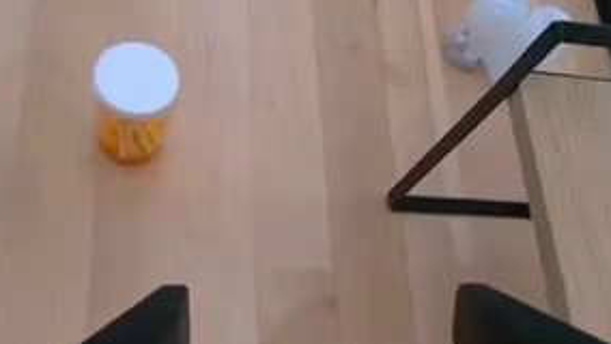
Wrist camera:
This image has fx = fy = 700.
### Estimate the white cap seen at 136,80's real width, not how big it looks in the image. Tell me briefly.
That'd be about 1.8 inches.

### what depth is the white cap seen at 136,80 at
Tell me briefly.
Maybe 14.4 inches.

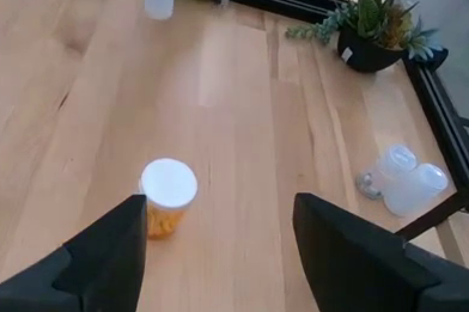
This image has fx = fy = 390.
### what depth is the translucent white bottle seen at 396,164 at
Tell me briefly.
Maybe 15.6 inches.

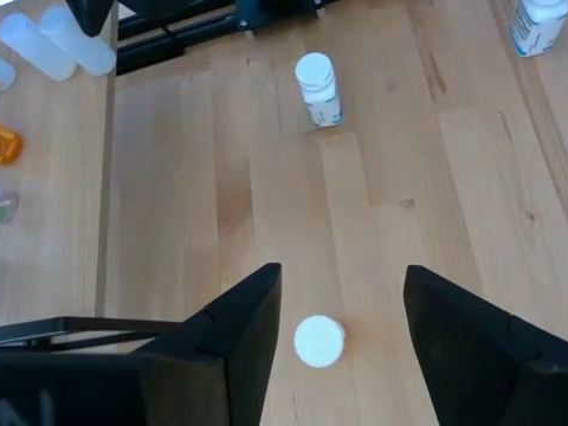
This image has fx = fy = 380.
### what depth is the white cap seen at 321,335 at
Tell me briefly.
Maybe 13.5 inches.

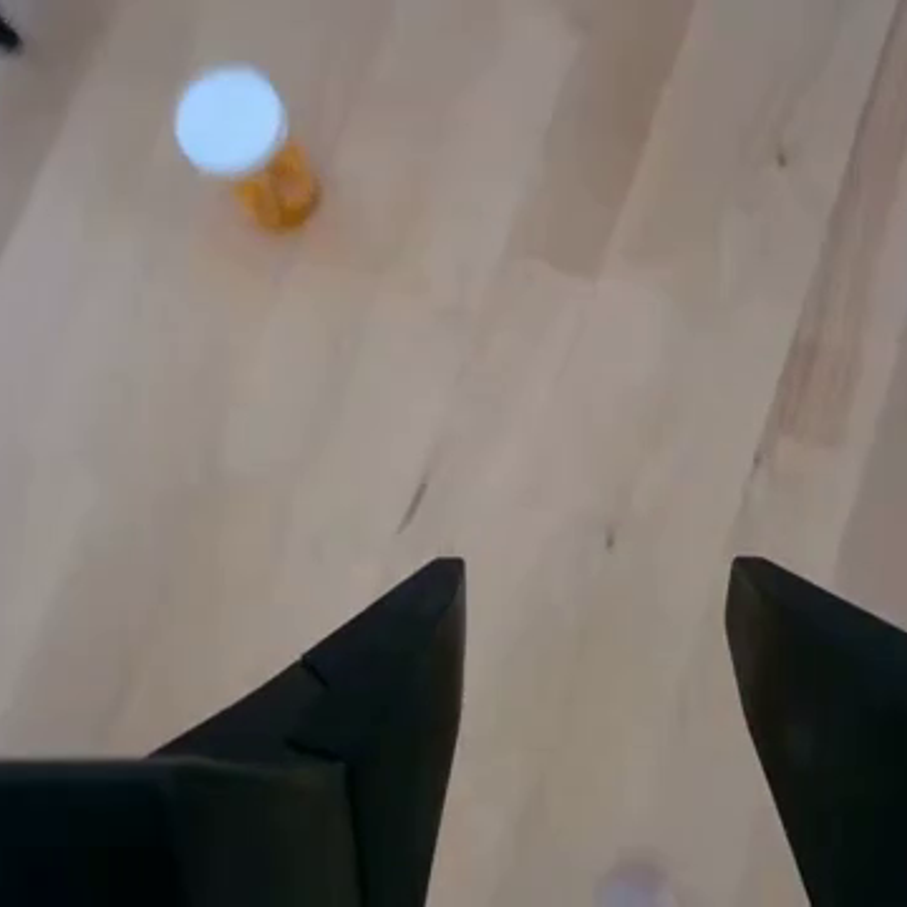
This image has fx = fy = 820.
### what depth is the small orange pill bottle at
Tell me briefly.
Maybe 13.1 inches.

